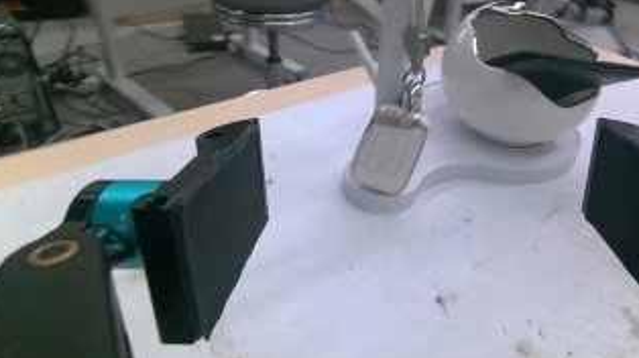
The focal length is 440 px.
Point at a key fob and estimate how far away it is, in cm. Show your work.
Position in the image: (397, 131)
Opposite edges: (372, 189), (406, 111)
Span in pixels = sqrt((406 - 372)^2 + (189 - 111)^2) = 85 px
Physical span ≈ 6.0 cm
Distance from the camera = focal length * physical span / span in pixels = 440 * 6.0 / 85 = 31.1 cm
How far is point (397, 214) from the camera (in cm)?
32.0
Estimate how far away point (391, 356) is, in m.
0.23
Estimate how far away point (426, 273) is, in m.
0.28
